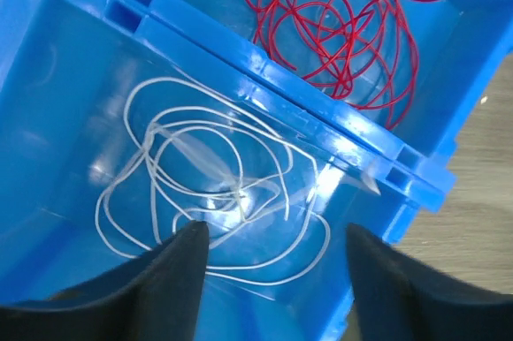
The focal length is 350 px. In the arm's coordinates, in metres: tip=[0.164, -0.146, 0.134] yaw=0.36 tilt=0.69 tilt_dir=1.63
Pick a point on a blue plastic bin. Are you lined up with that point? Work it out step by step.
Blue plastic bin: at (77, 45)
Going straight down, the gripper lands at: (240, 179)
Error right in the picture ≈ -0.084 m
Error up in the picture ≈ 0.082 m
Picture right, in the arm's axes = (cos(yaw), sin(yaw)) = (cos(0.36), sin(0.36)) = (0.936, 0.352)
Picture up, in the arm's axes = (-sin(yaw), cos(yaw)) = (-0.352, 0.936)
Move = error right × picture right + error up × picture up = -0.084 × (0.936, 0.352) + 0.082 × (-0.352, 0.936) = (-0.107, 0.047) m
Target = tip + move = (0.164, -0.146) + (-0.107, 0.047) = (0.057, -0.099) m
Distance to move = √((-0.107)² + 0.047²) = 0.117 m
Lined up (within 0.02 m)? 0.117 ≥ 0.02, so no
